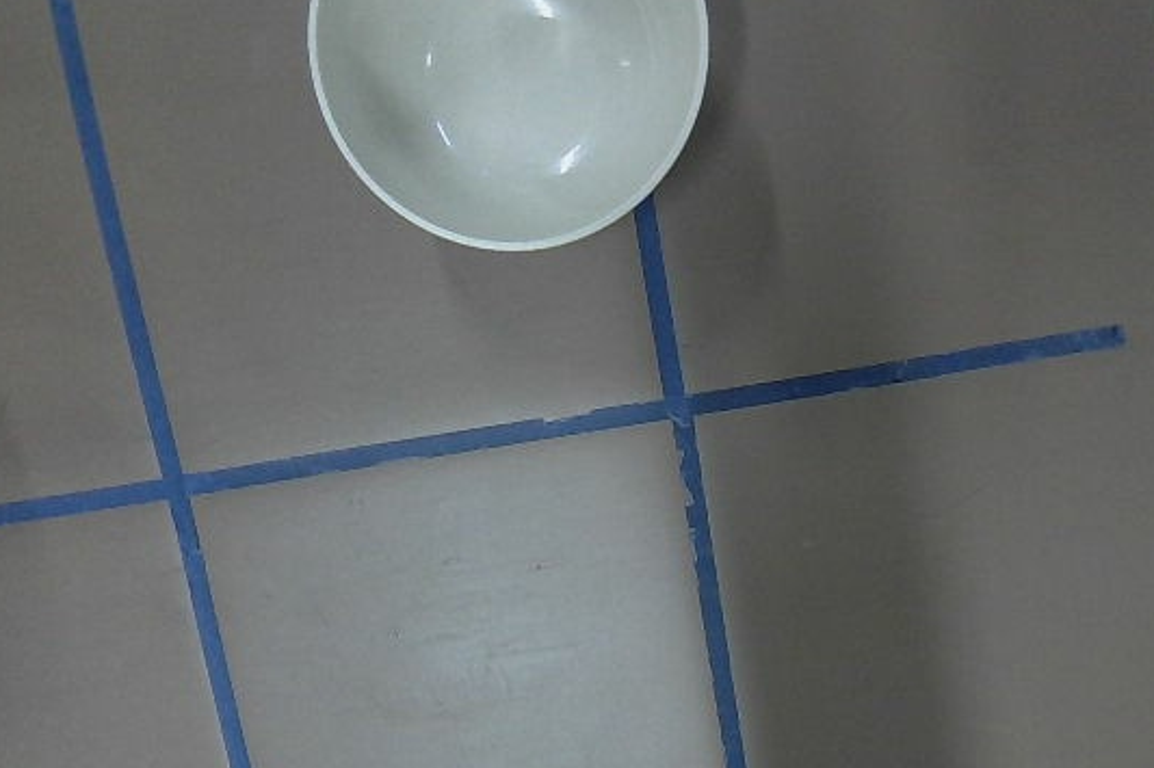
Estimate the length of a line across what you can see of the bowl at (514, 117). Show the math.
True size ≈ 14.2 cm
Opposite edges: (325, 120), (693, 120)
Apparent size = 693 − 325 = 368 px
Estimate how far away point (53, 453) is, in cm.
46.9
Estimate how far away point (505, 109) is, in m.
0.45
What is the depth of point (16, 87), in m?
0.44
